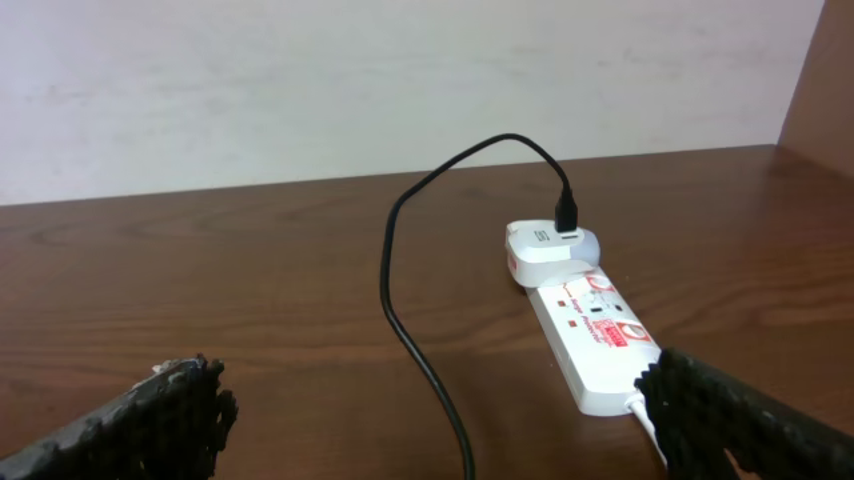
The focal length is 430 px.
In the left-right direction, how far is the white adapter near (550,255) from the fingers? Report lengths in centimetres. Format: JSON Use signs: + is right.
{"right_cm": 9.7}
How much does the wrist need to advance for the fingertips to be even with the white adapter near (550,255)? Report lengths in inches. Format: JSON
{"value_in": 9.0}
